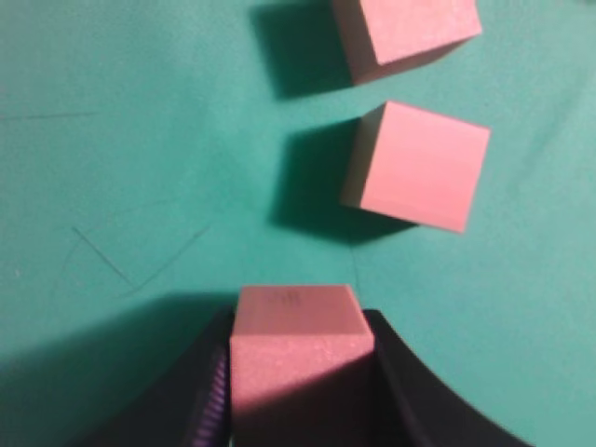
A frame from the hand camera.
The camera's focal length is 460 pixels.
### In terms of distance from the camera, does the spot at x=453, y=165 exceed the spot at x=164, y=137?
no

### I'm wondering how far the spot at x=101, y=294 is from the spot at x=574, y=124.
roughly 6.6 in

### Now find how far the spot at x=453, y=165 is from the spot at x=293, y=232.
roughly 2.1 in

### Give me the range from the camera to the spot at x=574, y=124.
roughly 6.3 in

